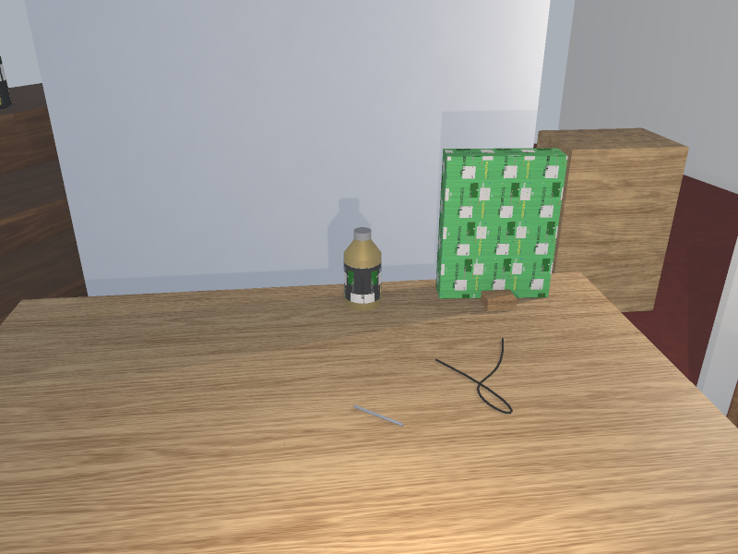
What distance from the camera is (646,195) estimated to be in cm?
251.7

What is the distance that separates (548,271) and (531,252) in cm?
5.1

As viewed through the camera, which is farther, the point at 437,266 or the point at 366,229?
the point at 437,266

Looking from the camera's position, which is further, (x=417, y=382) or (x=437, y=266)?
(x=437, y=266)

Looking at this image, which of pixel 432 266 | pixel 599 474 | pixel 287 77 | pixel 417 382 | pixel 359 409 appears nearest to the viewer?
pixel 599 474

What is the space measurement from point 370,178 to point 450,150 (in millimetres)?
427

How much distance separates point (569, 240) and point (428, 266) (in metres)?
1.213

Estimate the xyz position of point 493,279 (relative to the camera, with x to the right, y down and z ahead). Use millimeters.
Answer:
(220, 4, 1104)

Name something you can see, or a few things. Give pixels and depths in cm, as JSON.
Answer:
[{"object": "box", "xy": [498, 221], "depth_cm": 105.7}]

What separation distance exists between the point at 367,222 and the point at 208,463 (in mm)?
858

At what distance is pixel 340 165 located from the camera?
1.429 meters

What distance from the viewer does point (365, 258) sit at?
1.037 meters

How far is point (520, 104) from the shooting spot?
1.418m

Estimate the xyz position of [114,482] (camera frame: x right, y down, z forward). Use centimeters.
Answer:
(-28.9, 23.3, 70.7)

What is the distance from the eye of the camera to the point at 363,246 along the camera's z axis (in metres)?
1.040

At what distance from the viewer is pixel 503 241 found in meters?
1.074

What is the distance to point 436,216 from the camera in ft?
4.956

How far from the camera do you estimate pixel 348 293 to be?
1074 mm
